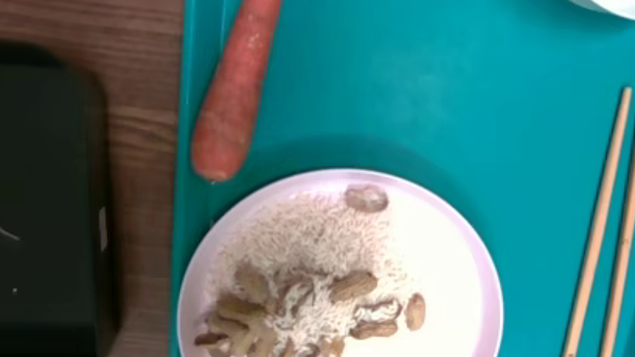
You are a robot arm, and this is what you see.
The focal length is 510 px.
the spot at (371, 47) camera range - 27.7 centimetres
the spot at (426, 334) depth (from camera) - 29.8 centimetres
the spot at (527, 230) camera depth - 29.3 centimetres
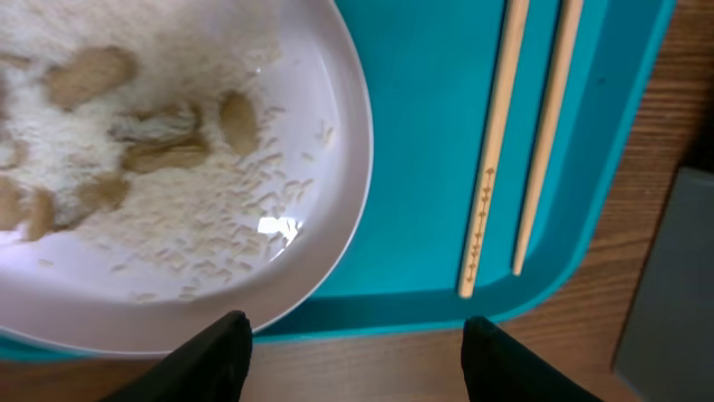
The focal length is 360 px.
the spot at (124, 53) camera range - 11.6 centimetres
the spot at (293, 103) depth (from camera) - 13.5 centimetres
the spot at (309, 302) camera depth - 18.7 centimetres
